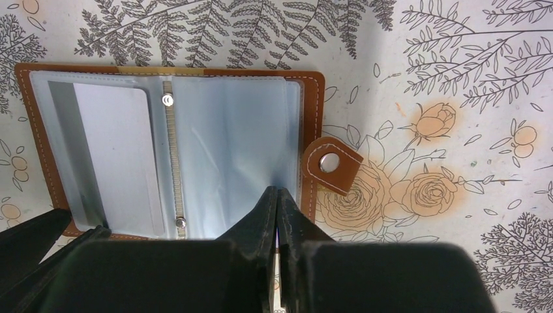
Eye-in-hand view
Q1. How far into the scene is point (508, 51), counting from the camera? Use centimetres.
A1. ~12.7 centimetres

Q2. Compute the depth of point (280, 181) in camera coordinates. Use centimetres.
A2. ~15.3 centimetres

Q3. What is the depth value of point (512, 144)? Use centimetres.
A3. ~14.0 centimetres

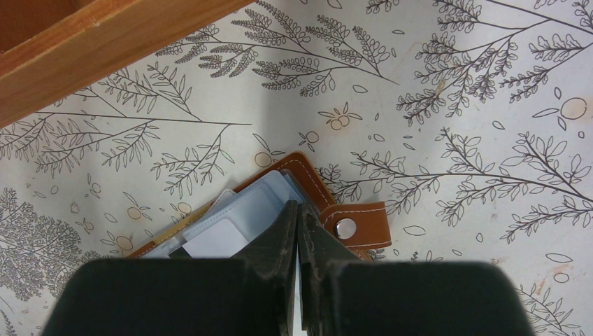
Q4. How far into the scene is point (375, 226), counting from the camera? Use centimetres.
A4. ~14.9 centimetres

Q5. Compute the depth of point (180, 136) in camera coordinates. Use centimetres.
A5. ~15.6 centimetres

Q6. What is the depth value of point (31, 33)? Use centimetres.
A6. ~14.7 centimetres

